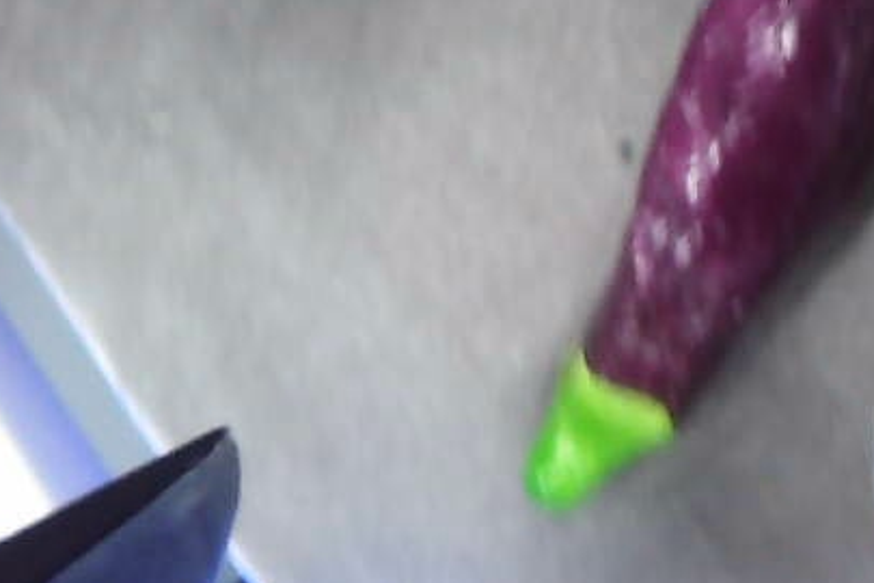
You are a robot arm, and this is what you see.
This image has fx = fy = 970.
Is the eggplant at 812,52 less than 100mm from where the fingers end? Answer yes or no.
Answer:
Yes
